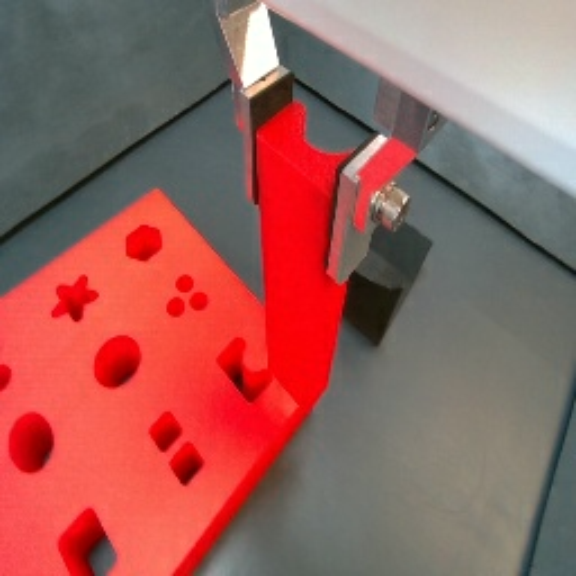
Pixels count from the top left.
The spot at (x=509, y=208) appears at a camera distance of 17in.
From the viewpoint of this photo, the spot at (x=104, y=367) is 11in away.
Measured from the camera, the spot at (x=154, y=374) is 11in away.
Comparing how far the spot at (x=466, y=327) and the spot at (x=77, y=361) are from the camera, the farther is the spot at (x=466, y=327).
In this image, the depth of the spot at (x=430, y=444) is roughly 12in.
